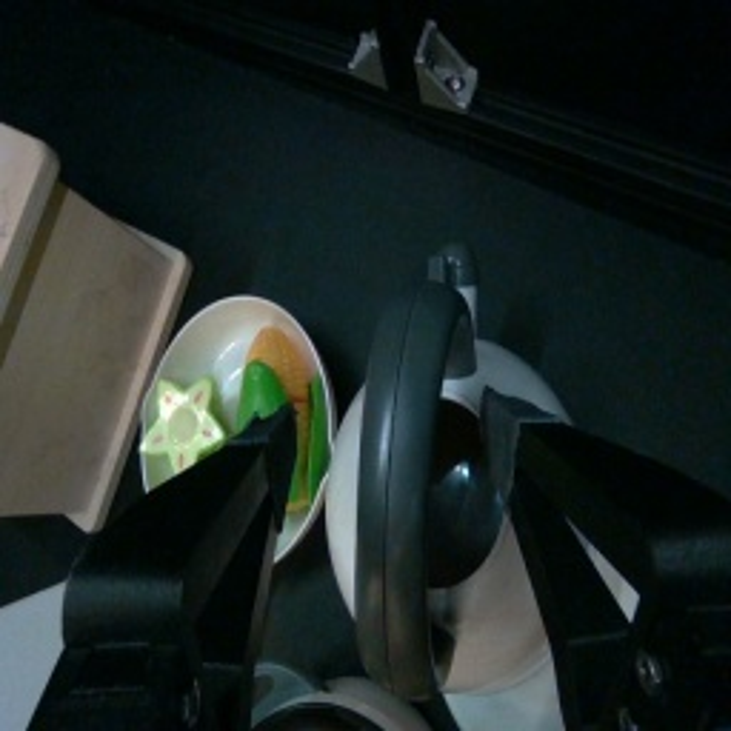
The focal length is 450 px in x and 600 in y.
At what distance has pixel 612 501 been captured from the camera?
0.081 metres

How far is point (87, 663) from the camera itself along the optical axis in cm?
7.0

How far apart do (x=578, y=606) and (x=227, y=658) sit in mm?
82

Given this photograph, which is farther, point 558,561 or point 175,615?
point 558,561

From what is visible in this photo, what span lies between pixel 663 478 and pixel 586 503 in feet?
0.048

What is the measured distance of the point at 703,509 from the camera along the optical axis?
0.076 meters

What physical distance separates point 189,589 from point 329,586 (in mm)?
186

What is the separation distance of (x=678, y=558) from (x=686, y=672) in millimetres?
12

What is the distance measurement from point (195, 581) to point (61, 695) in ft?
0.070

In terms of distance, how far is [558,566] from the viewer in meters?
0.110

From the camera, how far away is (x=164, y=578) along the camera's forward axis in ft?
0.235

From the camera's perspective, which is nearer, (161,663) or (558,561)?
(161,663)

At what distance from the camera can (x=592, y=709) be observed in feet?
0.317

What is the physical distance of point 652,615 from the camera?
0.071 m

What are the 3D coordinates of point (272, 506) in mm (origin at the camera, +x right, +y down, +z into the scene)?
(-26, 29, 122)

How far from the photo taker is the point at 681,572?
7.1 centimetres

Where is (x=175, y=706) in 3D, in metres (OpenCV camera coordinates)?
(-0.029, 0.039, 0.067)

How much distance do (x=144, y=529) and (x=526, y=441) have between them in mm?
87

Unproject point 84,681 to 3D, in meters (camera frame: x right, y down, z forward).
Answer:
(-0.043, 0.036, 0.068)

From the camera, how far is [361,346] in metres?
0.257

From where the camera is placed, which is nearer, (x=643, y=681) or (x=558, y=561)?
(x=643, y=681)
